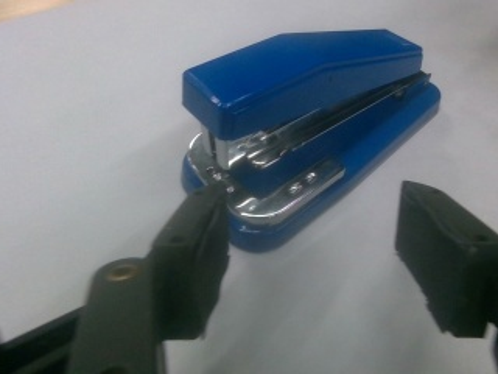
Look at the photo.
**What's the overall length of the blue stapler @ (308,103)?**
11.1 cm

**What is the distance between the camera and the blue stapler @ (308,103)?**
11.4 cm

